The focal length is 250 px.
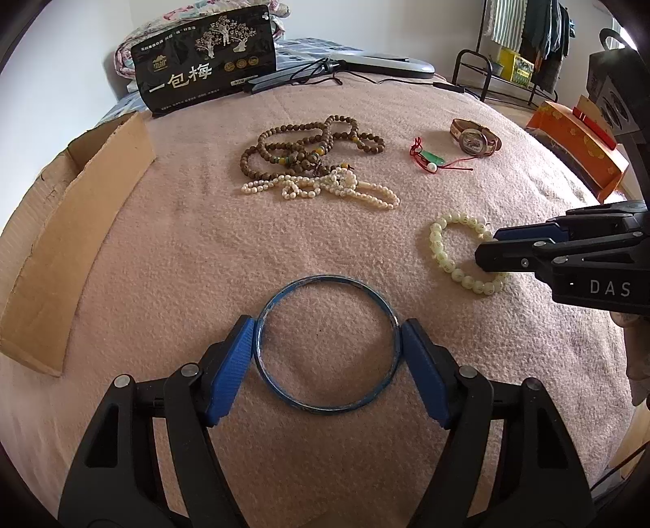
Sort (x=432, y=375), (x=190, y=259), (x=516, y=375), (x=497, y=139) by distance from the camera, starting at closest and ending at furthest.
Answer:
1. (x=432, y=375)
2. (x=516, y=375)
3. (x=190, y=259)
4. (x=497, y=139)

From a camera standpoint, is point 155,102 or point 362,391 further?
point 155,102

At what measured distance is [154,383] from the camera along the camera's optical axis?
65 millimetres

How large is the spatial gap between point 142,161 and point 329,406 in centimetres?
27.0

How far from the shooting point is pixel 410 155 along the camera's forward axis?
0.671ft

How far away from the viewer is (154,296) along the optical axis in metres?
0.125

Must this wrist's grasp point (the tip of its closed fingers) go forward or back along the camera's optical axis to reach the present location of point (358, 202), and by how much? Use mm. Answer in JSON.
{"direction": "forward", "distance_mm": 38}

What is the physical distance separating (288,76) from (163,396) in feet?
1.446

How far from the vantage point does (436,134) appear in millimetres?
238

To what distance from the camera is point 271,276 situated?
0.134 meters

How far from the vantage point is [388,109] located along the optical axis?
0.272 meters

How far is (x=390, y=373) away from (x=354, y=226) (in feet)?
0.293

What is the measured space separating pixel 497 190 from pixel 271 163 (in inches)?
8.04

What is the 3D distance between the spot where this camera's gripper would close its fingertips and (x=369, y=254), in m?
0.045

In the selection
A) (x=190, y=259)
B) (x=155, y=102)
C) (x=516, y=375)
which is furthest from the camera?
(x=155, y=102)

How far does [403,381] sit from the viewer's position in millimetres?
102

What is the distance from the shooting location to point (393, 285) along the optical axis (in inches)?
5.15

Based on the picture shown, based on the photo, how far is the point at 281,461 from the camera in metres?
0.080

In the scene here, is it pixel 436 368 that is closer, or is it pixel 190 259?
pixel 436 368

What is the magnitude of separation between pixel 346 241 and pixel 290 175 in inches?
2.91

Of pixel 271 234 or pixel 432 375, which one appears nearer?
pixel 432 375

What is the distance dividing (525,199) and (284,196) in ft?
0.734

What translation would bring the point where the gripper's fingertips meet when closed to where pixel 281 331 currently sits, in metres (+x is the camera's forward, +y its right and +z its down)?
(-0.014, -0.021, 0.002)

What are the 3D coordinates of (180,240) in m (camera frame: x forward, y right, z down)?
(0.149, -0.099, -0.011)

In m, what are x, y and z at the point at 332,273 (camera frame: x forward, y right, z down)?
(0.135, 0.003, 0.009)

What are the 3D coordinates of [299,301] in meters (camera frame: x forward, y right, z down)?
(0.125, -0.013, 0.023)

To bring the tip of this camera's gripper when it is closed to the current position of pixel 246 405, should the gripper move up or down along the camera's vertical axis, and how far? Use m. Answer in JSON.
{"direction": "down", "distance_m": 0.033}
